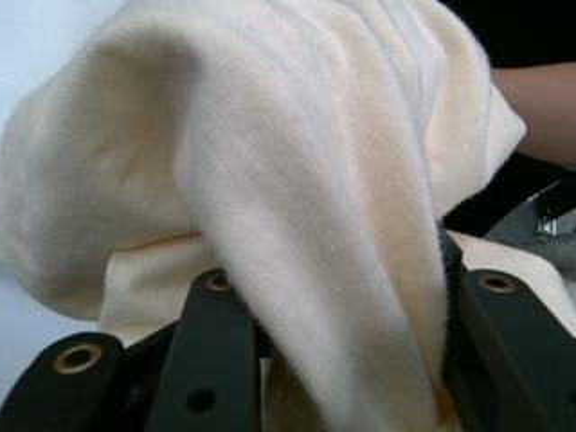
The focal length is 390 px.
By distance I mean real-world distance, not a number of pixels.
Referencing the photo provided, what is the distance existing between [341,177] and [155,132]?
0.042 m

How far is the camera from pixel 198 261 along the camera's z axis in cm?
9.8

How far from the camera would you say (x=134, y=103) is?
83mm

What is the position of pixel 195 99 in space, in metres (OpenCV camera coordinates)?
(-0.017, -0.022, 0.073)

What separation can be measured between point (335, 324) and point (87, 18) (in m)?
0.451

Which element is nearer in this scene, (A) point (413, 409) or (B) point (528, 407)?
(B) point (528, 407)

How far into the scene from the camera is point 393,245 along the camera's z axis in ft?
0.254

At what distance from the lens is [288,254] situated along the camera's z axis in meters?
0.072

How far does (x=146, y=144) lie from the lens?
8.7cm

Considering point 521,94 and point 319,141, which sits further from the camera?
point 521,94

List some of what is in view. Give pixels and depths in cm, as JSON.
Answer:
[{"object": "cloth", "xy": [292, 180], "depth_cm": 6.9}]

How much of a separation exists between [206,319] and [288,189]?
0.027 m

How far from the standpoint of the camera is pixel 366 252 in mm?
72

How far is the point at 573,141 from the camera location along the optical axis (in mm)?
337

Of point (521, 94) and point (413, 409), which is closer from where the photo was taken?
point (413, 409)

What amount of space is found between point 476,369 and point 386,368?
0.055 feet

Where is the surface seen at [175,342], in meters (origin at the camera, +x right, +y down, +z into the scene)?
(-0.018, 0.021, 0.064)

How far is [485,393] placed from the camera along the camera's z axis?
69 mm
